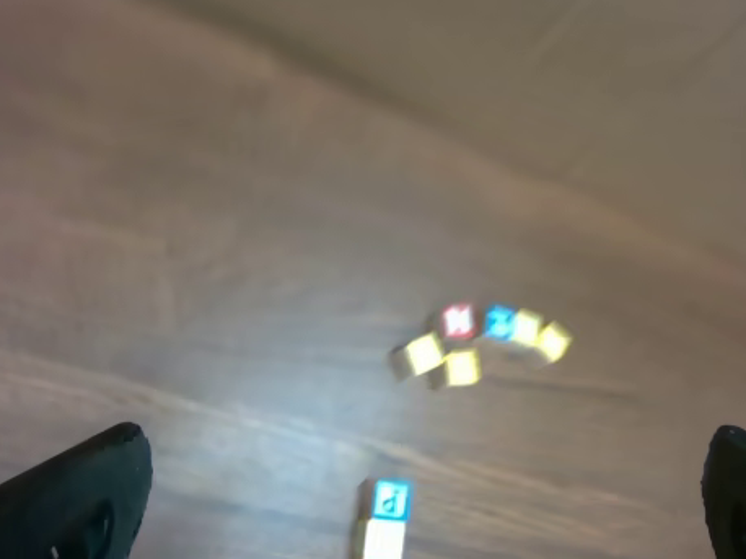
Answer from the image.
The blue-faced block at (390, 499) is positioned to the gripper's left.
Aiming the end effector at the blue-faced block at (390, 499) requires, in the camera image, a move down.
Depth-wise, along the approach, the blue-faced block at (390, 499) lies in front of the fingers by 9.1 in.
